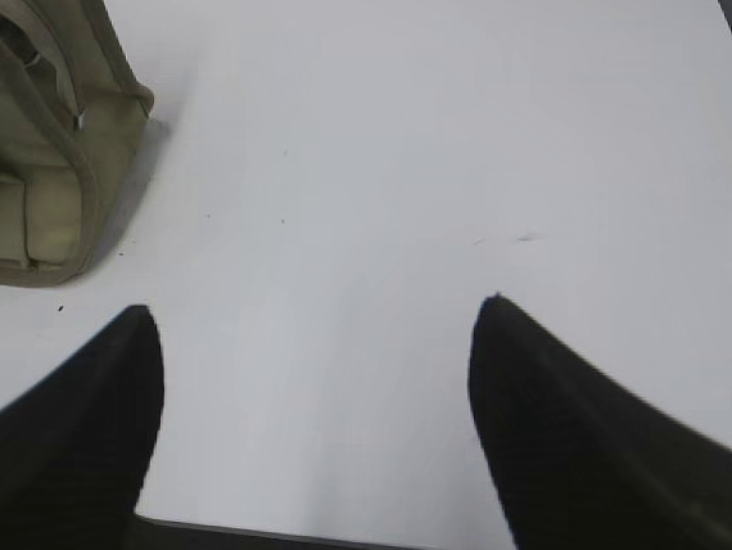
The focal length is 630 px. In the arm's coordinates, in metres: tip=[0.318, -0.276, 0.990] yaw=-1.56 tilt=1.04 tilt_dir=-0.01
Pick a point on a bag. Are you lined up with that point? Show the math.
Bag: pixel (0, 131)
Spot straight below the gripper: (290, 540)
Error right in the image: about -0.148 m
Error up in the image: about 0.173 m
Image right, in the arm's axes = (cos(yaw), sin(yaw)) = (cos(-1.56), sin(-1.56)) = (0.011, -1.000)
Image up, in the arm's axes = (-sin(yaw), cos(yaw)) = (1.000, 0.011)
Move = error right * image right + error up * image up = -0.148 * (0.011, -1.000) + 0.173 * (1.000, 0.011) = (0.171, 0.150) m
Goal = tip + move = (0.318, -0.276) + (0.171, 0.150) = (0.489, -0.126) m
Distance to move = sqrt(0.171^2 + 0.150^2) = 0.227 m
Lined up (within 0.02 m)? 0.227 >= 0.02, so no
